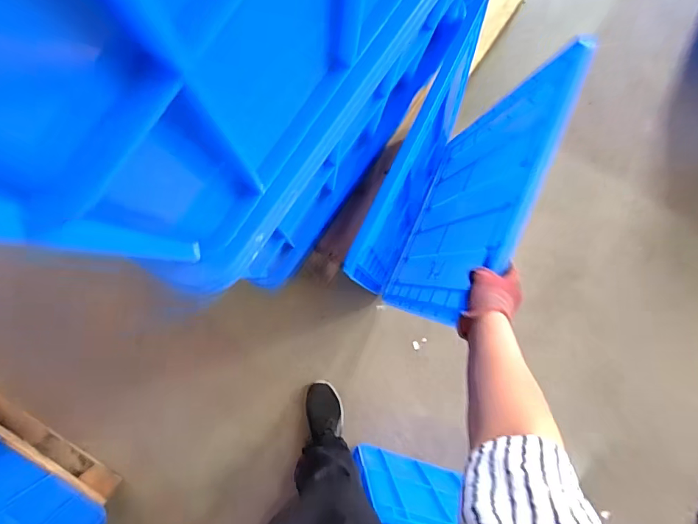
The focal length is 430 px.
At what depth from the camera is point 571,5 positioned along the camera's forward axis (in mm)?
1371

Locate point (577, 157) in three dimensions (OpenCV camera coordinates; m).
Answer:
(0.756, -0.347, 1.413)

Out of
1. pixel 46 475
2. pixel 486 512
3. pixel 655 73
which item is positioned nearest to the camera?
pixel 486 512

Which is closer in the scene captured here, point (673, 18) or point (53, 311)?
point (53, 311)

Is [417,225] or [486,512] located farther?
[417,225]

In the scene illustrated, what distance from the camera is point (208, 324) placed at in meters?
1.217

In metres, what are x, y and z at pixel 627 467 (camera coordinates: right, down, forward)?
(0.817, 0.603, 1.252)

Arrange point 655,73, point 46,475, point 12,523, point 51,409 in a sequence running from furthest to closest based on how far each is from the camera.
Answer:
point 655,73, point 51,409, point 46,475, point 12,523

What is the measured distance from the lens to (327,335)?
1.186 m

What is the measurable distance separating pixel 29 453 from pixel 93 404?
178 mm

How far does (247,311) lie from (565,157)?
1167mm

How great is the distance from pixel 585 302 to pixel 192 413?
124.8 centimetres

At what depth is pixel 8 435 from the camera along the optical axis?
1052 millimetres

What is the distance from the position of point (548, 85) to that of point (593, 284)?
819 mm

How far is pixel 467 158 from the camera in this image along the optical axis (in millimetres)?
1023

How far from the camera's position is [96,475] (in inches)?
43.88

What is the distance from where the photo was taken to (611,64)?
4.575ft

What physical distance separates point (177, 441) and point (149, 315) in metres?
0.362

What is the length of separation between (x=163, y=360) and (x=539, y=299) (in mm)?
1157

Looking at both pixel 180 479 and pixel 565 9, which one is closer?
pixel 180 479

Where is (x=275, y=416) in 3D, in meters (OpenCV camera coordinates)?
(-0.206, 0.434, 1.204)

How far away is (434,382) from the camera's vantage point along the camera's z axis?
1212 mm

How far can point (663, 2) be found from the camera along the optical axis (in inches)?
52.39
